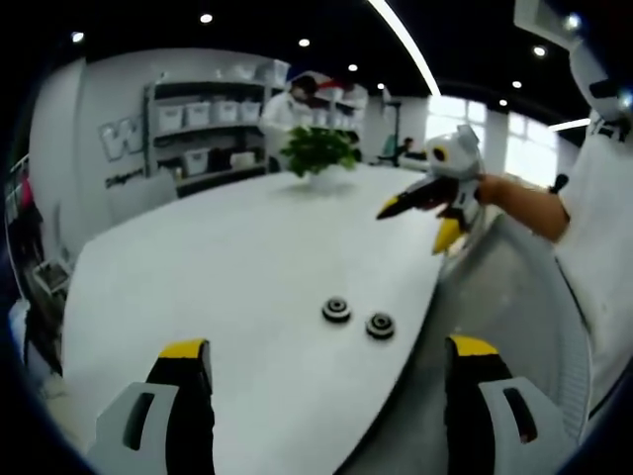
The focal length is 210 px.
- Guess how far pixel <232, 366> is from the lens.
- 22.3cm
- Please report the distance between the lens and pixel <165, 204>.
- 96.7cm
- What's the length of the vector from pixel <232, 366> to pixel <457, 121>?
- 522.7cm
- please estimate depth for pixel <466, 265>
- 31.9cm
